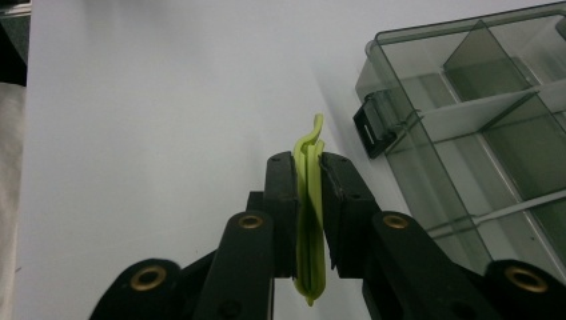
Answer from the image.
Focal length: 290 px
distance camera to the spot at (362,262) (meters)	0.075
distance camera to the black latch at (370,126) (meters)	0.155
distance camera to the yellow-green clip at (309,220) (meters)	0.087
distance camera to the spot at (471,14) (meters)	0.217
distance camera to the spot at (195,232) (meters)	0.141
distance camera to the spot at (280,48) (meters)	0.193
